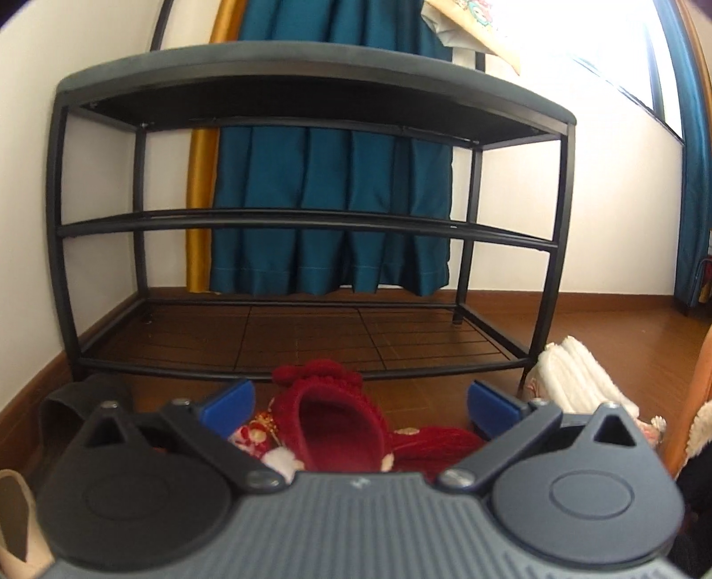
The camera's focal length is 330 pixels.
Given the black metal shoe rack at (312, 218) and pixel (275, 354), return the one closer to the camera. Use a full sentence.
Between the black metal shoe rack at (312, 218) and pixel (275, 354), the one that comes first in depth is the black metal shoe rack at (312, 218).
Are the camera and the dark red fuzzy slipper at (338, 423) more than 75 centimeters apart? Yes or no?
no
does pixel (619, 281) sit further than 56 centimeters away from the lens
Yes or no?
yes
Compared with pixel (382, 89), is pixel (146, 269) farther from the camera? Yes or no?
yes
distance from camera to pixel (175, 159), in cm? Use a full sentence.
The picture puts pixel (175, 159) at a depth of 60.5 centimeters.
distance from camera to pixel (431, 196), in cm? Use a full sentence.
Pixel (431, 196) is at a depth of 73.4 centimeters.
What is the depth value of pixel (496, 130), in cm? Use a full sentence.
The picture puts pixel (496, 130) at a depth of 49.1 centimeters.
